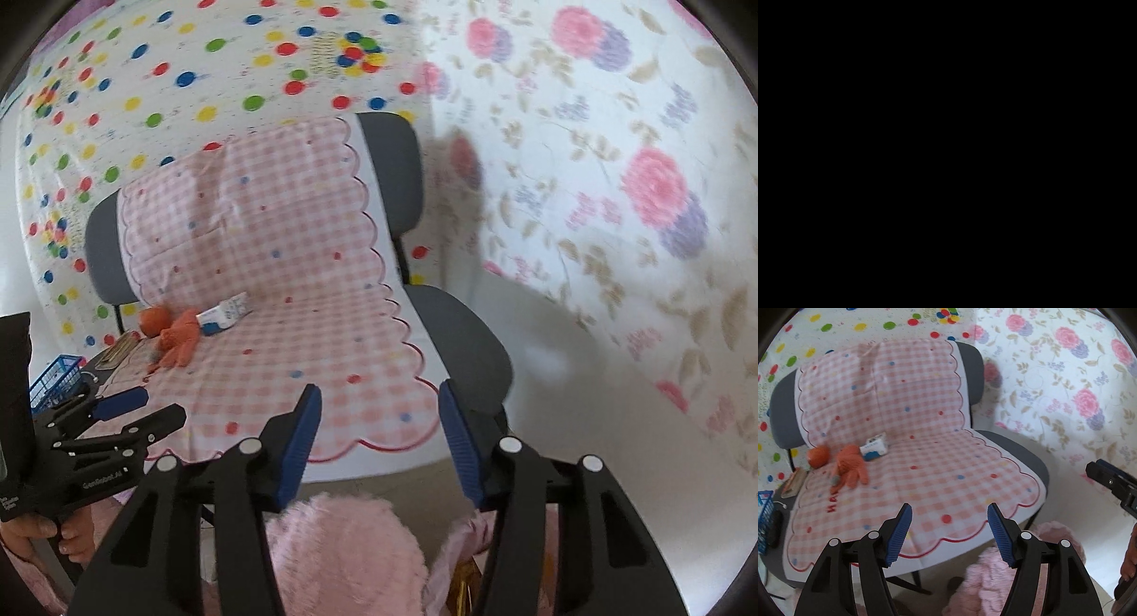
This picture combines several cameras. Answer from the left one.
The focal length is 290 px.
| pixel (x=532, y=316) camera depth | 565mm |
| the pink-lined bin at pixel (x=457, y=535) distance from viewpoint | 298mm |
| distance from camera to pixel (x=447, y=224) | 807mm |
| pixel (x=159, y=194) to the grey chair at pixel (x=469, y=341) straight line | 642mm |
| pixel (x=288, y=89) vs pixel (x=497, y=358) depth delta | 208mm |
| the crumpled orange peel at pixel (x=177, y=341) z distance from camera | 402mm |
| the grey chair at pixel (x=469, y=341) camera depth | 350mm |
